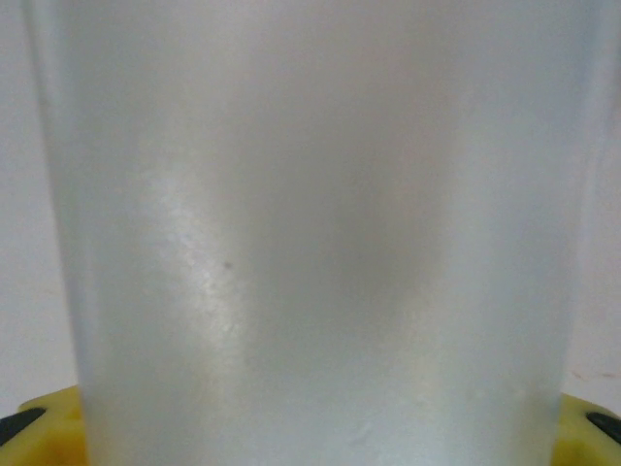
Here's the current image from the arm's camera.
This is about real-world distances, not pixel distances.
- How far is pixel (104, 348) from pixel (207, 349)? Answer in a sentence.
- Taking depth into account, pixel (104, 348) and pixel (207, 349) are 3.1 cm apart.
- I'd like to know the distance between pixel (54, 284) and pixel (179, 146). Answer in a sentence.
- The Euclidean distance from pixel (54, 284) to pixel (179, 146) measures 5.9 cm.
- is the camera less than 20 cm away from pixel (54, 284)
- Yes.
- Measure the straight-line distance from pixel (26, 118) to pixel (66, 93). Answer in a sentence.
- Measured in 3D, the distance from pixel (26, 118) to pixel (66, 93) is 1.6 cm.
